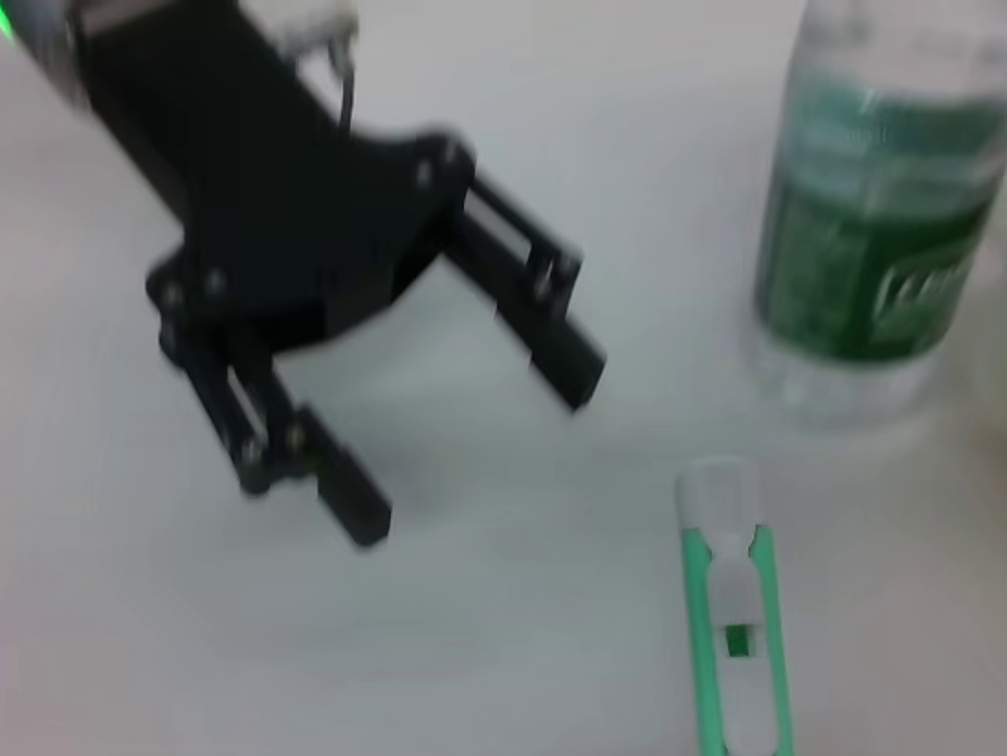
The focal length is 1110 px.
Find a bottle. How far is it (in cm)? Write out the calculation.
Location: (908, 92)
Edge pixels: (772, 181), (985, 220)
Size in pixels = √((985 − 772)² + (220 − 181)²) = 217 px
True size ≈ 5.5 cm
Distance = focal length × true size / size in pixels = 1110 × 5.5 / 217 = 28.1 cm
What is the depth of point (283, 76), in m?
0.269
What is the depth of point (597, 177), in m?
0.438
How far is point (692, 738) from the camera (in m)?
0.289
